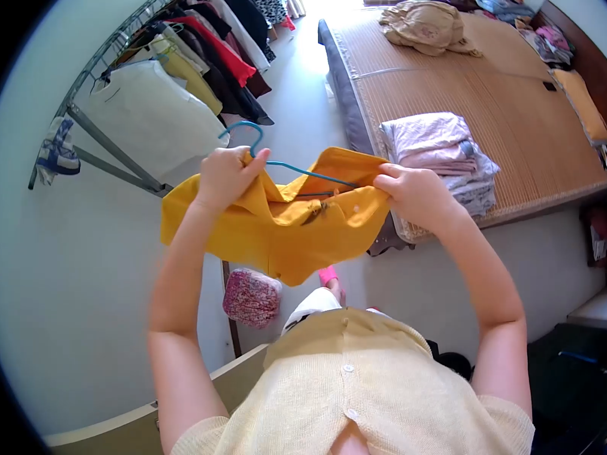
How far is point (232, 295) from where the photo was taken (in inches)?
47.42

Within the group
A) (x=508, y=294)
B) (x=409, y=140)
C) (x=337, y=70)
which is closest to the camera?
(x=508, y=294)

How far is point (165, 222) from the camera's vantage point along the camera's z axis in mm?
442

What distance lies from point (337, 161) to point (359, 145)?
23.86 inches

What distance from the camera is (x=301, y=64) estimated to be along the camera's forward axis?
78.43 inches

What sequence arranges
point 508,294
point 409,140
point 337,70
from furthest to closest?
1. point 337,70
2. point 409,140
3. point 508,294

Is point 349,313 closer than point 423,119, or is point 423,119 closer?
point 349,313

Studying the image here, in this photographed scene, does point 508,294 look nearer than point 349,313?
Yes

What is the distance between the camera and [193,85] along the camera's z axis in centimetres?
68.0

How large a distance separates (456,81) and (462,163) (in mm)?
680

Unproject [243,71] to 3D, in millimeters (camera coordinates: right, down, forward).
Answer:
(-296, -709, 876)

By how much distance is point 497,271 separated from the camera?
232mm

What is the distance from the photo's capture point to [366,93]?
3.233ft

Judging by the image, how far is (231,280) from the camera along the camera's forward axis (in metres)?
1.243

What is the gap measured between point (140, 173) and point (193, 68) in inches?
16.92

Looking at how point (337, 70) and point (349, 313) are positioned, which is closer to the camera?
point (349, 313)

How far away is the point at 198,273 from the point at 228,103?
2.765 ft

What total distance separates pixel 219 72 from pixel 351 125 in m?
0.639

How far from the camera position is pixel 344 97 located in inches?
41.26

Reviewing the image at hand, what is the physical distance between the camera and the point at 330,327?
40.8cm

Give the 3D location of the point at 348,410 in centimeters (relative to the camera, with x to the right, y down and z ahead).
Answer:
(3.9, 18.3, 17.6)

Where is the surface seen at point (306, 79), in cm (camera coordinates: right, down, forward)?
(-1.0, -145.6, 197.8)

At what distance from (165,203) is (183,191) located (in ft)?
0.224
